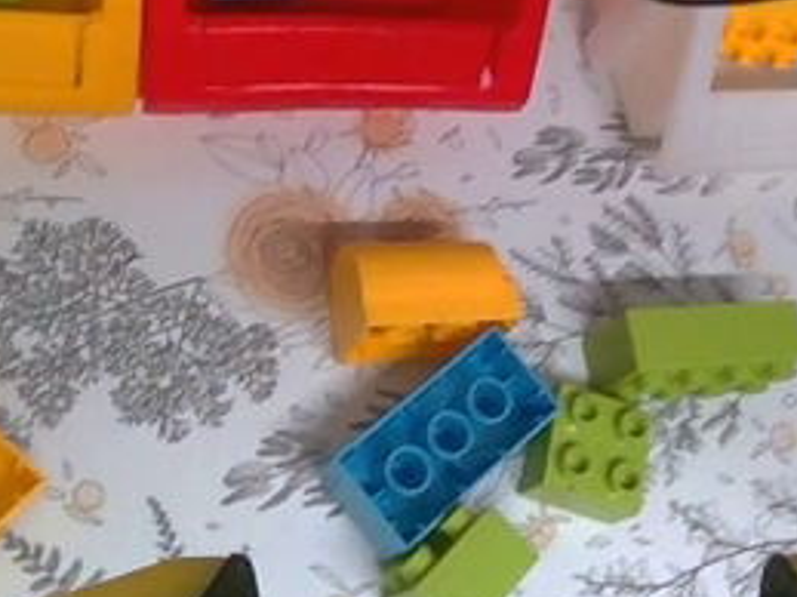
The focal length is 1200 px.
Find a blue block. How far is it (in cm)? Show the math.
Pixel: (487, 404)
Opposite edges: (355, 519), (524, 367)
Size in pixels = sqrt((524 - 355)^2 + (519 - 367)^2) = 227 px
True size ≈ 6.6 cm
Depth = focal length * true size / size in pixels = 1200 * 6.6 / 227 = 34.9 cm
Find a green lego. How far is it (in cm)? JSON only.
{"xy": [447, 589], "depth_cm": 30.5}
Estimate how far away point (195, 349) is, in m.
0.340
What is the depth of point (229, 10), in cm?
38.3
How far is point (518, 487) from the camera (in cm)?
35.6
